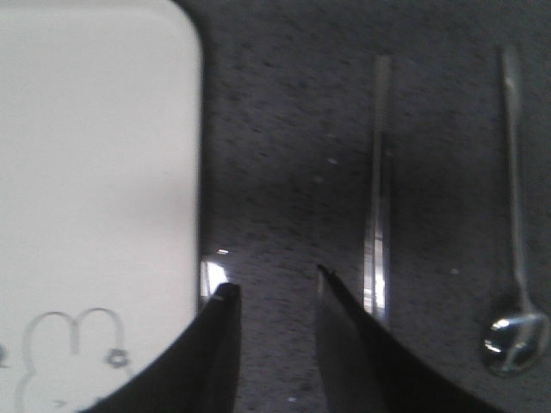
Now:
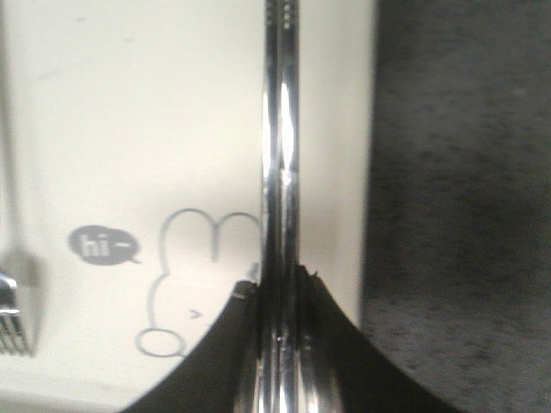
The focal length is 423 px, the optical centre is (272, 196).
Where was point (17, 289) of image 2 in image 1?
out of view
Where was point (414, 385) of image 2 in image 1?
on the gripper
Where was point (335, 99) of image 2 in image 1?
[166, 206]
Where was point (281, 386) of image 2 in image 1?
out of view
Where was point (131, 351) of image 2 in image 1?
out of view
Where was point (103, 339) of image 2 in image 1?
out of view
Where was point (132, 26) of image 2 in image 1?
out of view
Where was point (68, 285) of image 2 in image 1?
out of view
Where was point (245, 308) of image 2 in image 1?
on the gripper
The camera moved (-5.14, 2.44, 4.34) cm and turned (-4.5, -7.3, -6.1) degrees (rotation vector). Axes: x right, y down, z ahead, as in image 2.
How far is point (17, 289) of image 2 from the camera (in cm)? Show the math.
Match in image 1: out of view, so can't triangulate
Depth: about 19.5 cm
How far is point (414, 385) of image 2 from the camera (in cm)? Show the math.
Match in image 1: it moves with the camera, so can't triangulate
Depth: about 6.7 cm
